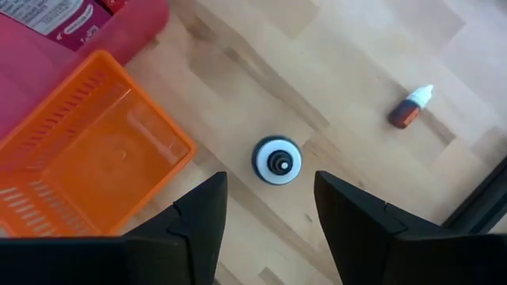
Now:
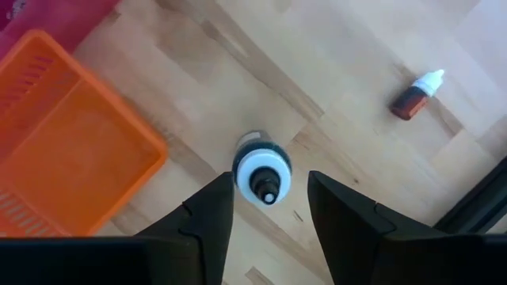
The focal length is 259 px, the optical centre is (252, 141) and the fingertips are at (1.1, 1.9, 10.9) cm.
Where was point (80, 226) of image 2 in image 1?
[108, 222]
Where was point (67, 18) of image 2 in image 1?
[120, 43]
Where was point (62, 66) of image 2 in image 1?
[114, 79]
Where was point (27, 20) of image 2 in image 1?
[94, 44]
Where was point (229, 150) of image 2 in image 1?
[245, 156]
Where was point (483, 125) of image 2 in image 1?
[474, 135]
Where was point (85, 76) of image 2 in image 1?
[133, 85]
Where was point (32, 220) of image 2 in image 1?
[70, 215]
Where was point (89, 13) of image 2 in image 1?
[136, 41]
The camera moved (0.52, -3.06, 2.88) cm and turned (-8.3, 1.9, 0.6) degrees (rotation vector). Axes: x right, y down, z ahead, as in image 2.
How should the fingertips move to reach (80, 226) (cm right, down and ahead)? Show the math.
Same point in image 1: (108, 222)
Lens distortion: small
Without the rotation = (108, 222) rotated by (8.3, -1.9, -0.6) degrees = (102, 185)
Parallax in y = 185 - 226 = -41 px
Pixels from centre = 185 - 141 = 44 px
Depth = (focal length * move down - pixels from centre * move ahead) / parallax = (259 * (-3.06) - 44 * 2.88) / (-41) = (-792.54 - 126.72) / (-41) = -919.26 / (-41) = 22.4 cm
Right of the camera ≈ -15.0 cm
Down from the camera ≈ 7.5 cm
Offset = (right, down, depth) - fingertips = (-15.0, 7.5, 22.4) - (1.1, 1.9, 10.9) = (-16.1, 5.6, 11.5) cm
Between the fingers? no
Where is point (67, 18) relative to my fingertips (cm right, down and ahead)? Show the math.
Same point in image 1: (120, 43)
Lens distortion: small
Without the rotation = (120, 43) rotated by (8.3, -1.9, -0.6) degrees = (98, -3)
Parallax in x = 98 - 67 = 31 px
Pixels from centre = 98 - 252 = -154 px
Depth = (focal length * move right - pixels from centre * move ahead) / parallax = (259 * 0.52 - (-154) * 2.88) / 31 = (134.68 - (-443.52)) / 31 = 578.2 / 31 = 18.7 cm
Right of the camera ≈ -13.5 cm
Down from the camera ≈ -9.0 cm
Offset = (right, down, depth) - fingertips = (-13.5, -9.0, 18.7) - (1.1, 1.9, 10.9) = (-14.6, -10.9, 7.8) cm
Between the fingers? no
